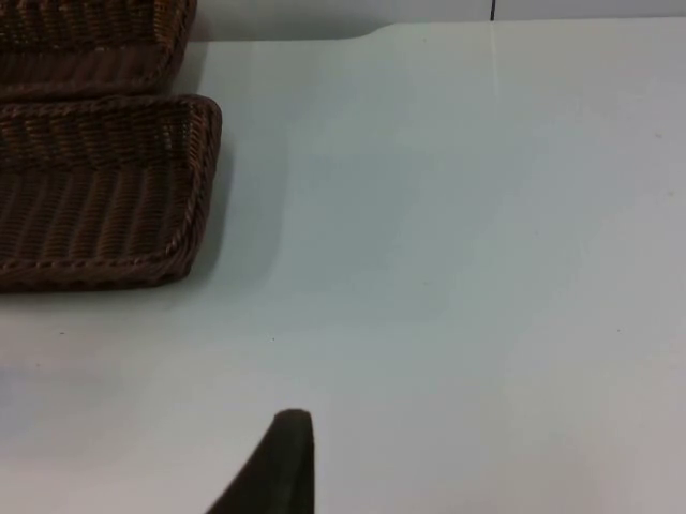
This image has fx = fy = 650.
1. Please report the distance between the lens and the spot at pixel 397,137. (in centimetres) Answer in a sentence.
Looking through the camera, the spot at pixel 397,137 is about 60.2 cm away.
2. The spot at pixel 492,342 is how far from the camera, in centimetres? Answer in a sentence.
The z-distance from the camera to the spot at pixel 492,342 is 45.5 cm.
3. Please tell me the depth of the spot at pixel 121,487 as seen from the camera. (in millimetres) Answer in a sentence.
The spot at pixel 121,487 sits 408 mm from the camera.
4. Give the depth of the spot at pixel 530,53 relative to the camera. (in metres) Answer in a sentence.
The z-distance from the camera to the spot at pixel 530,53 is 0.672 m.
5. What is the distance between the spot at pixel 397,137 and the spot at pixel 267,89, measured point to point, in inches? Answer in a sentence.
As the crow flies, the spot at pixel 397,137 to the spot at pixel 267,89 is 6.1 in.
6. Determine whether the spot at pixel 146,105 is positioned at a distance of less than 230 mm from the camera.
nope
